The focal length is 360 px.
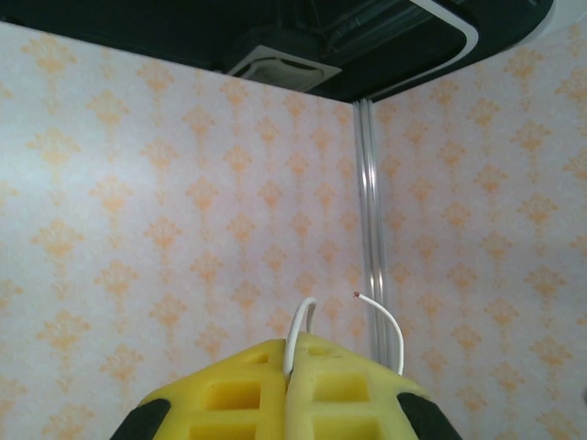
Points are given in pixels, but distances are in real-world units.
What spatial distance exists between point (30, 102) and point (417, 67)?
3.28 meters

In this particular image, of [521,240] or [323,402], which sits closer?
[323,402]

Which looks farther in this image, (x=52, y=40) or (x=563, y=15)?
(x=563, y=15)

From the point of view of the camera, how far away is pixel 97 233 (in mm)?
508

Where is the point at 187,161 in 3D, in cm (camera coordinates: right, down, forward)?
(-16.8, -9.8, 59.7)

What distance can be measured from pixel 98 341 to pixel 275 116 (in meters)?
0.49

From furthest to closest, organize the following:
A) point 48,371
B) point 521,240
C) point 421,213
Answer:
point 421,213
point 521,240
point 48,371

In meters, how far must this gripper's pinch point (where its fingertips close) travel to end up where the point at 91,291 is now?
0.49

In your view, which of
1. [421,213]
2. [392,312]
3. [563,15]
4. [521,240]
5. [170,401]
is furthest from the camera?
[563,15]

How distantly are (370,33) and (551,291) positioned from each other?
9.939 ft

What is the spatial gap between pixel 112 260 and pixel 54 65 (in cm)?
27.7

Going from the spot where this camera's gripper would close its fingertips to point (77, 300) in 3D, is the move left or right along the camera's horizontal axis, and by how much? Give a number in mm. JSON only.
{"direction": "left", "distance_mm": 290}

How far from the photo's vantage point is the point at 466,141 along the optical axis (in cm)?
68.9

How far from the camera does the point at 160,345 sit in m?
0.55

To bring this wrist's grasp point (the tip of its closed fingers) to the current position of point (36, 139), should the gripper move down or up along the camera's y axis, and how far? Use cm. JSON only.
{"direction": "up", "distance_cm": 14.1}

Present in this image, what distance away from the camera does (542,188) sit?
0.60 metres

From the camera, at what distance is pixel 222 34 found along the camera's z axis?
317.2cm

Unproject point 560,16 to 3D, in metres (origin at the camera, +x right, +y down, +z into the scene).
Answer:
(1.899, -1.432, 2.506)

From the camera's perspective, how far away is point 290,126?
737mm

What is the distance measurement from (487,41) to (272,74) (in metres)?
1.78

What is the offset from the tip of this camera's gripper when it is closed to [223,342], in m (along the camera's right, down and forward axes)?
(-0.114, 0.175, 0.527)

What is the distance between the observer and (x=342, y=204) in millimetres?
819

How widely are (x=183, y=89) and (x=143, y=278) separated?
0.31 meters

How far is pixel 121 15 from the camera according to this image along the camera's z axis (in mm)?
2819

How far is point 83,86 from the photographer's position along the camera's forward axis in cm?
50.3

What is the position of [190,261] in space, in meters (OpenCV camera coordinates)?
(-0.162, 0.067, 0.591)
